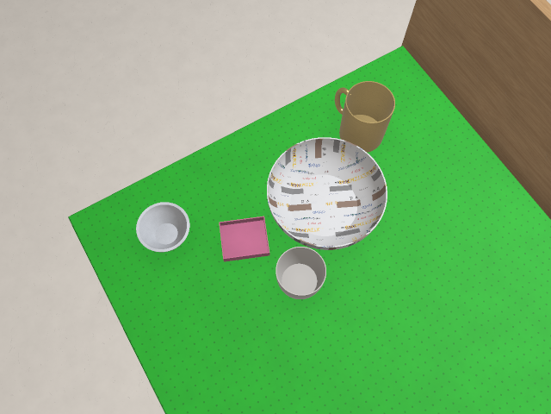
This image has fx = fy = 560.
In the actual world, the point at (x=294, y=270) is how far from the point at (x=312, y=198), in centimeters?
14.3
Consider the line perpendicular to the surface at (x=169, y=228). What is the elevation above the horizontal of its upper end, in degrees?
89
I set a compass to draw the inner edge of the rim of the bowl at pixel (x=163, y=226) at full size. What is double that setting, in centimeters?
8.3
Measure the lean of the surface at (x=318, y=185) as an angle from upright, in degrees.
90
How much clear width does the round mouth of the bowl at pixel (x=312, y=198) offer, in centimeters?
20.5
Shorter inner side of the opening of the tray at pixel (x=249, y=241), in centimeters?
6.7
